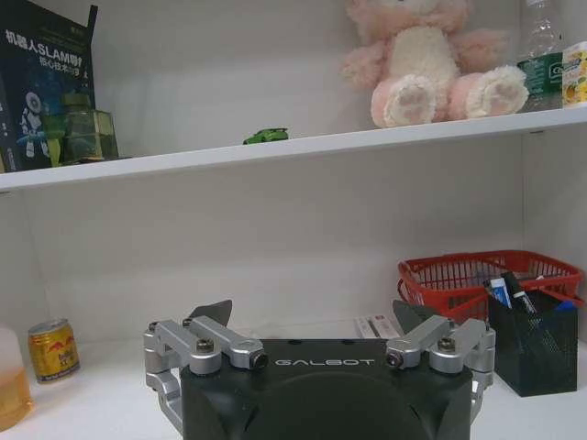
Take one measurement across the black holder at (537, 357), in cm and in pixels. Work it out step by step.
Real size: about 12.8 cm
Opposite edges: (530, 292), (542, 394)
Size in pixels = sqrt((542 - 530)^2 + (394 - 292)^2) = 103 px
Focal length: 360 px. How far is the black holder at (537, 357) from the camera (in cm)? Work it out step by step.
Depth = focal length * real size / size in pixels = 360 * 12.8 / 103 = 44.7 cm
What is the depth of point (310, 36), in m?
0.634
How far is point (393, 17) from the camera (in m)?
0.520
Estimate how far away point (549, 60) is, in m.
0.506
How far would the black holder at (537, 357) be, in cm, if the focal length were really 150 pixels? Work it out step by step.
Depth = focal length * real size / size in pixels = 150 * 12.8 / 103 = 18.6 cm
